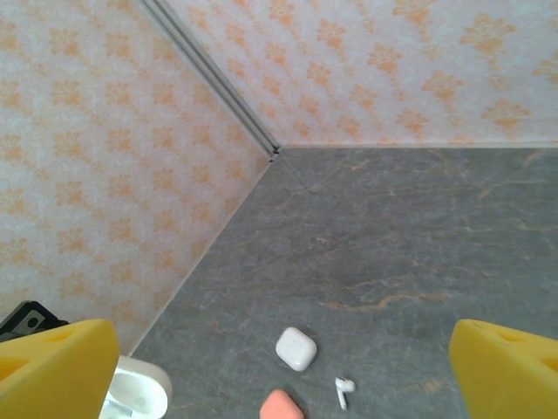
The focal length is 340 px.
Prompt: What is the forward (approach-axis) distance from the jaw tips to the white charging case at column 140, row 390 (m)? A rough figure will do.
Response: 0.03

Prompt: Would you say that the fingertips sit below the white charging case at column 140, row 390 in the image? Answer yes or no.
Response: No.

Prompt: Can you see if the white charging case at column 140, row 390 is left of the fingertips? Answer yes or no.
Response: Yes.

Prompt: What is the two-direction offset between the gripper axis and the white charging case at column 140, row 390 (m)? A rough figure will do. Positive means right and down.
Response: (-0.06, 0.07)

